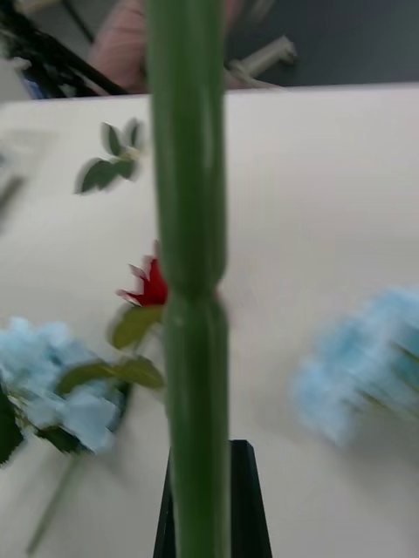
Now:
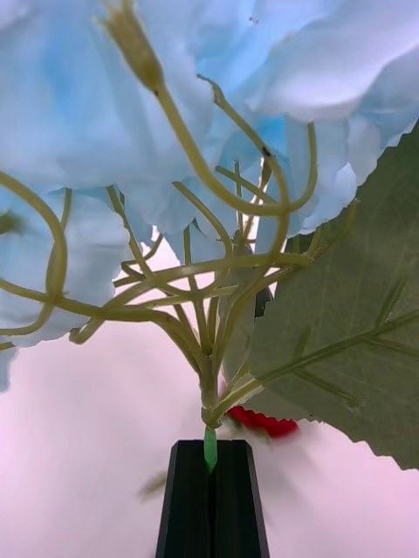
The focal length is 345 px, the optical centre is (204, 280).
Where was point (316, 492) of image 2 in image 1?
[232, 363]
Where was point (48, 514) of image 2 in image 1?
out of view
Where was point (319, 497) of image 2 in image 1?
[236, 366]
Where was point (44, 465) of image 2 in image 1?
out of view
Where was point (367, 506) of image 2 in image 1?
[278, 360]
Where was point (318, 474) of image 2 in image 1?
[233, 348]
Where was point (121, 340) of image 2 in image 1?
[42, 290]
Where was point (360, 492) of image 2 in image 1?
[271, 350]
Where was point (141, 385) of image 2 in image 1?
[64, 324]
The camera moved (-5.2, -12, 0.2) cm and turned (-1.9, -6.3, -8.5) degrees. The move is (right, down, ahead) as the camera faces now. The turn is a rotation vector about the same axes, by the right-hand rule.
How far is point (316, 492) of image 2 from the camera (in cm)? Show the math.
In image 1: (232, 363)
Lens distortion: small
With the camera's turn undone = (232, 363) rotated by (1.9, 6.3, 8.5) degrees = (258, 358)
Shift in y = 358 - 492 = -134 px
Pixels from centre = 358 - 280 = 78 px
Depth = (focal length * move down - pixels from centre * move ahead) / shift = (345 * (-12) - 78 * 0.2) / (-134) = (-4140 - 15.6) / (-134) = -4155.6 / (-134) = 31.0 cm
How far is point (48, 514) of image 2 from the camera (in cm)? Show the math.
In image 1: out of view, so can't triangulate
Depth ~ 41.9 cm
